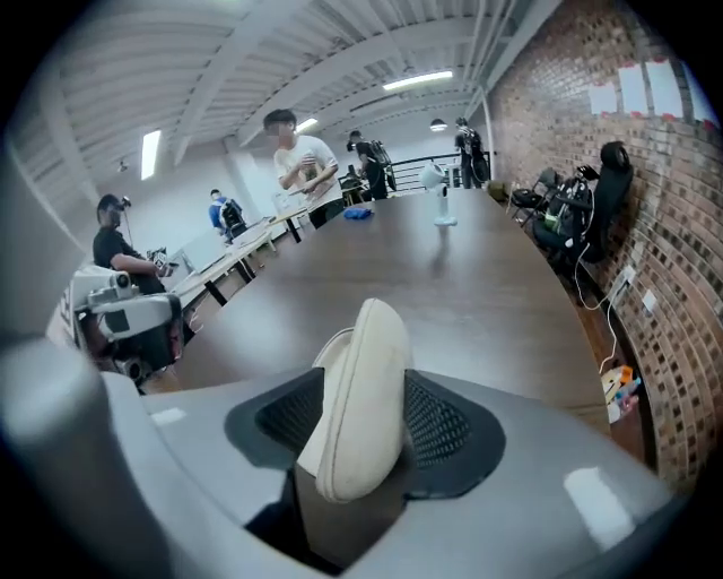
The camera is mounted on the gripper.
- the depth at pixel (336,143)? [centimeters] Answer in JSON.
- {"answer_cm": 451.1}
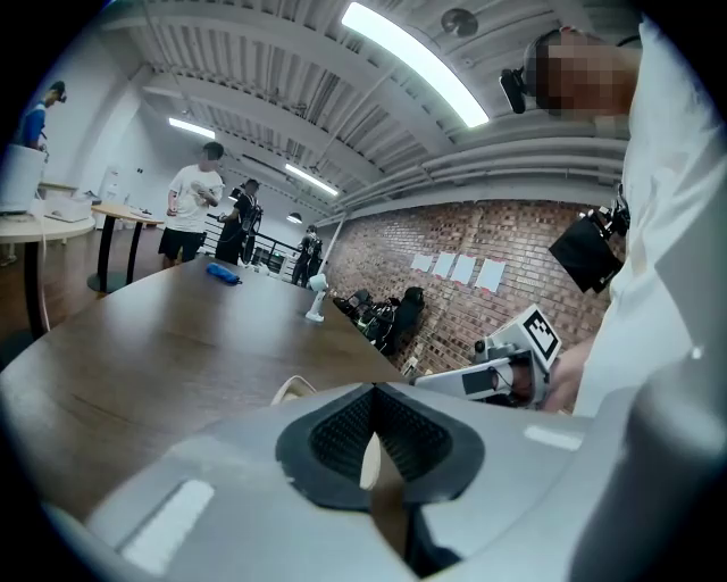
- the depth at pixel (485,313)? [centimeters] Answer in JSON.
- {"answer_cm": 128.8}
